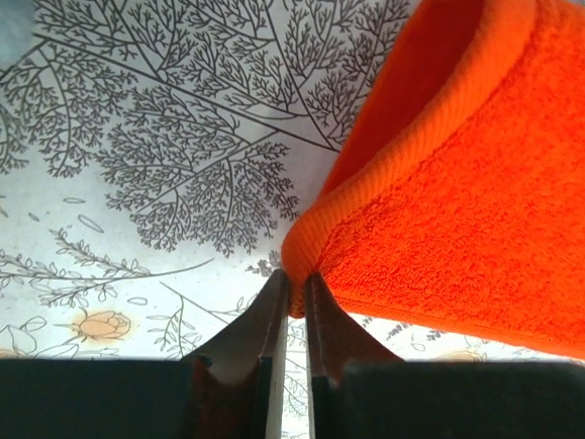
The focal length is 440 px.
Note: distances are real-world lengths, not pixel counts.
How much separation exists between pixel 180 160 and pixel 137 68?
29 millimetres

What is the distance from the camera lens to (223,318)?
179 millimetres

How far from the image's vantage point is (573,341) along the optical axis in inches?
7.93

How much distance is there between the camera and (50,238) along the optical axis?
142mm

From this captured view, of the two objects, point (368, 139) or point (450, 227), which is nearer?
point (368, 139)

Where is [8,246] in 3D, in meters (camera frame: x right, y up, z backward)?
(-0.092, -0.009, -0.142)

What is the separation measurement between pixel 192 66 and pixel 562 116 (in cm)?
10.6

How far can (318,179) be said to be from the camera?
0.141 metres

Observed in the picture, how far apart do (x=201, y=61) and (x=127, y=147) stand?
33 mm

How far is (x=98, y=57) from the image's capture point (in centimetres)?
10.9

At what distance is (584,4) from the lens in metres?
0.116

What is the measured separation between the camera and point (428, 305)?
168 mm

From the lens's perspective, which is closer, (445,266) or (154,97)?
(154,97)

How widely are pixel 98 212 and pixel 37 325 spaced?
2.47 inches

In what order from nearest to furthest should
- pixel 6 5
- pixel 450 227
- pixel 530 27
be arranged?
pixel 6 5 → pixel 530 27 → pixel 450 227

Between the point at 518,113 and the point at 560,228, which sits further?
the point at 560,228

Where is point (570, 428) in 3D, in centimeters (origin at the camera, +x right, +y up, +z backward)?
(2.0, -1.5, -3.0)

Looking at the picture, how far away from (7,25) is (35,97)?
1.85 inches

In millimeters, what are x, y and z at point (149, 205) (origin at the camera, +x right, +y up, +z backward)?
(-45, 4, -139)

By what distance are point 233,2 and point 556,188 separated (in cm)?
11.8

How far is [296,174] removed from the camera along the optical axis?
13.9 cm

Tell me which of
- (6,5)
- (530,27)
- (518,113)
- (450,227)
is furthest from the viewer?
(450,227)

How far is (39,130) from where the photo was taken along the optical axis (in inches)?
4.68
